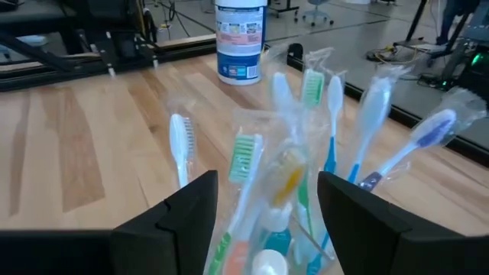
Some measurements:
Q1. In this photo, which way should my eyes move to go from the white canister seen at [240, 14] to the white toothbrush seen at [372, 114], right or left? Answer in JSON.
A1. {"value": "right"}

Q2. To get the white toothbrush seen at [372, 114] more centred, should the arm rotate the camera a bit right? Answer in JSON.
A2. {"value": "yes"}

